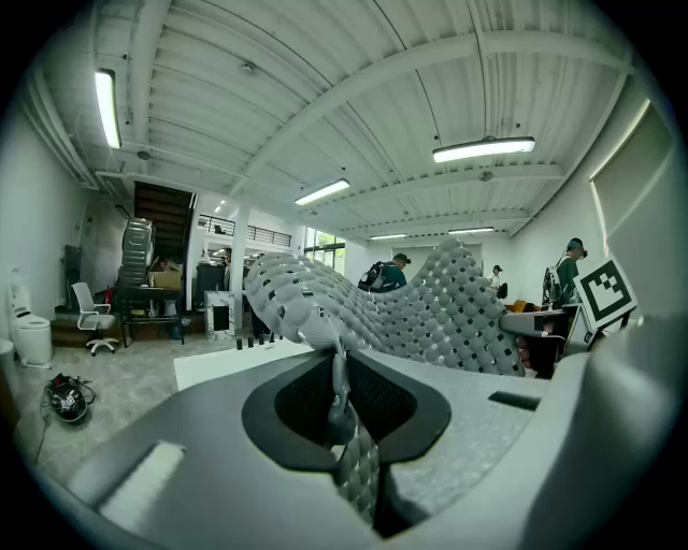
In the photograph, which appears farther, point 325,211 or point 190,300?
point 325,211

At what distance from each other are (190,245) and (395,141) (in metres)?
3.81

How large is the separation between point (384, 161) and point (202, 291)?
386.1cm

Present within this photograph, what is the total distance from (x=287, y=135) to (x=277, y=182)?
1.37 m

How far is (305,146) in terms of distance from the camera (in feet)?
5.96

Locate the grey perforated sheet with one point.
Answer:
(430, 313)

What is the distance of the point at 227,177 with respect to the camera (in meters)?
2.37

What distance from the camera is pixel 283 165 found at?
87.11 inches

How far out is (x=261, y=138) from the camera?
5.204 ft

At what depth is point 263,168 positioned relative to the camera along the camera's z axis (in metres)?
2.23

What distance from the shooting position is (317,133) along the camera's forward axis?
1603 millimetres

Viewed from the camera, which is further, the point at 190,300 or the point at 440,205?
the point at 440,205

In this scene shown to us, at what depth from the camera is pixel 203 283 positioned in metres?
2.57

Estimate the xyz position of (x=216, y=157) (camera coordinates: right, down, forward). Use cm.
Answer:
(-187.6, -172.1, 178.0)

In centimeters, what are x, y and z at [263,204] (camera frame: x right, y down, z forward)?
(-176.3, -152.5, 335.1)

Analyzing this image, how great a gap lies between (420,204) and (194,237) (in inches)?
188.32

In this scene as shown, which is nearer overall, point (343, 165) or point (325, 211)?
point (343, 165)

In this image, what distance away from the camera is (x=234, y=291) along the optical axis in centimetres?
289.0
